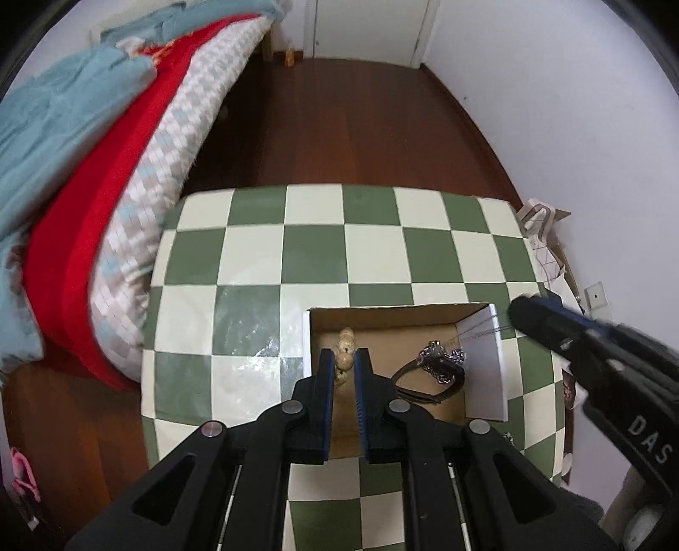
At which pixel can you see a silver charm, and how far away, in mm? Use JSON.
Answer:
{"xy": [444, 379], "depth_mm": 252}

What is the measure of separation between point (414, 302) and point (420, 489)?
0.824 feet

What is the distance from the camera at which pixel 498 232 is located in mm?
344

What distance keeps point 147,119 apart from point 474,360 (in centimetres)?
66.8

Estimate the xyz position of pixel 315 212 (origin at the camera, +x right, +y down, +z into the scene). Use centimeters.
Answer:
(-3.3, -9.4, 31.6)

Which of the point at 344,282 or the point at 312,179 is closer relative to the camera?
the point at 344,282

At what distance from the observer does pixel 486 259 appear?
0.321 m

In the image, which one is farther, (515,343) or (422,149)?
(422,149)

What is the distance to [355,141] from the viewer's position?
1.002 metres

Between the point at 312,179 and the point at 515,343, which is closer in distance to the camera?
the point at 515,343

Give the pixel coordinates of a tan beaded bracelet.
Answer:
[345,352]

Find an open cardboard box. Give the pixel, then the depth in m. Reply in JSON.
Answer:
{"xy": [486, 373], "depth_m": 0.218}

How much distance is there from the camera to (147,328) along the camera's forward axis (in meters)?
0.239

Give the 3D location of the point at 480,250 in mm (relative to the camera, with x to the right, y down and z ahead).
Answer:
(194, -52, 325)

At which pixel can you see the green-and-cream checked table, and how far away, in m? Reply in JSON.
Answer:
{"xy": [314, 250], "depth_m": 0.296}

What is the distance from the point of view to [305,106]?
42.69 inches

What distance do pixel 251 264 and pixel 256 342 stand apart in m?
0.089

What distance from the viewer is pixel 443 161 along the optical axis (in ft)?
3.385

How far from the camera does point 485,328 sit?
226 millimetres

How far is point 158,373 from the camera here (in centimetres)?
22.4

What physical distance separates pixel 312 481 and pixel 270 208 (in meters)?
0.318
